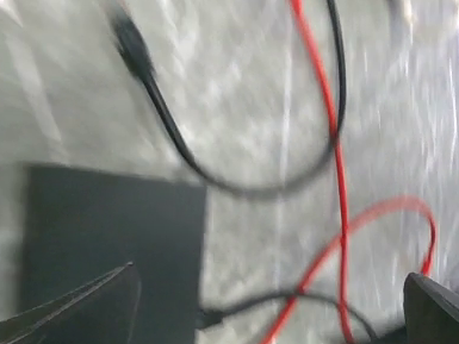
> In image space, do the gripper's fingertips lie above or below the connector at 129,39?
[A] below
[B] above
A
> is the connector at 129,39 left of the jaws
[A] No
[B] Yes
B
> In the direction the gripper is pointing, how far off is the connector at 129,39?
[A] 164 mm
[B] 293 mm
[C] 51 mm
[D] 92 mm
A
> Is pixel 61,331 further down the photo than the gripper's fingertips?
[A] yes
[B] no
A
